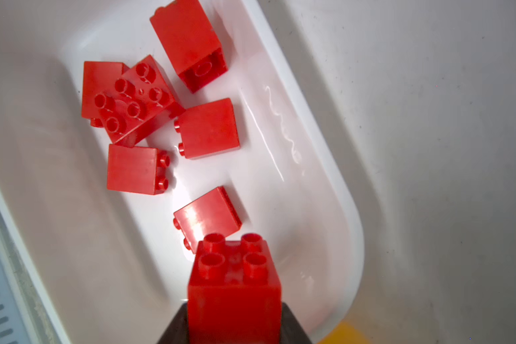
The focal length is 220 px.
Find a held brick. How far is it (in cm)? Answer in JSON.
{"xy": [232, 264], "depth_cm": 8.5}
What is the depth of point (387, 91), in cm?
15.3
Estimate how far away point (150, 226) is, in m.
0.180
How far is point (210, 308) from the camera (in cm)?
7.5
